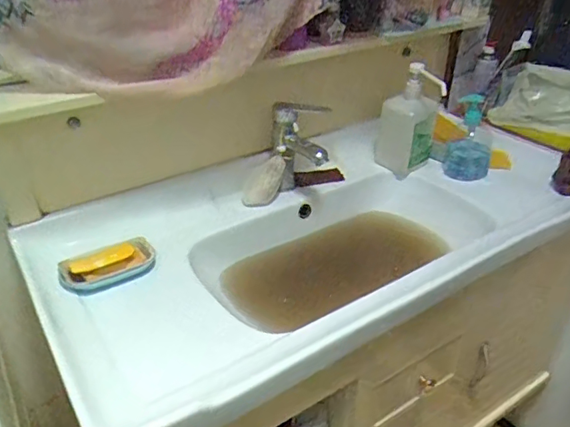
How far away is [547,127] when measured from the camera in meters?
1.166

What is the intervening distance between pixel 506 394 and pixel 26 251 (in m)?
1.096

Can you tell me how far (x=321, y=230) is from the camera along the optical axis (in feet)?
3.467

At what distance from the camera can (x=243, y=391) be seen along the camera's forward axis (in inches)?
22.00

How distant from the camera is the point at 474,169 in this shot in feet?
3.694

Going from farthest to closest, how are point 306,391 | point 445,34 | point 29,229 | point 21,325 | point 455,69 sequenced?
1. point 455,69
2. point 445,34
3. point 21,325
4. point 29,229
5. point 306,391

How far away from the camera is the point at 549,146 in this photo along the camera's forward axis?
3.888ft

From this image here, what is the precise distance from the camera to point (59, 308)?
0.696 meters

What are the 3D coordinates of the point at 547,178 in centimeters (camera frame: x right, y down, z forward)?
(57.0, -7.6, 110.7)

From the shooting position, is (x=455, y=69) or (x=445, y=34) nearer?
(x=445, y=34)

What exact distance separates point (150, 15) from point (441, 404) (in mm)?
1050

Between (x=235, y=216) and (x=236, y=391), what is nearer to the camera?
(x=236, y=391)

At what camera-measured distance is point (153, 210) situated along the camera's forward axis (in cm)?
90.7

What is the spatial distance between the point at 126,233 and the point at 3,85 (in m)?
0.292

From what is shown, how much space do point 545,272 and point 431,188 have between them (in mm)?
265

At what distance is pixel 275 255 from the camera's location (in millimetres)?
1056

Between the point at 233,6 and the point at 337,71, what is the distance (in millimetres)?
381

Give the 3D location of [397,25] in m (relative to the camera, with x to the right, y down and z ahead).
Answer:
(0.259, -0.437, 1.179)

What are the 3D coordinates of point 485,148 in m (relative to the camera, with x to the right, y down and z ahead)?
(0.432, -0.140, 1.095)

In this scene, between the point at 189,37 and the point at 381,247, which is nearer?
the point at 189,37

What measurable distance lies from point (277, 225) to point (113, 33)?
0.477m

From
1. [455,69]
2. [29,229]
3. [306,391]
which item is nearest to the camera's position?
[306,391]

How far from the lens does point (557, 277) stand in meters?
0.995
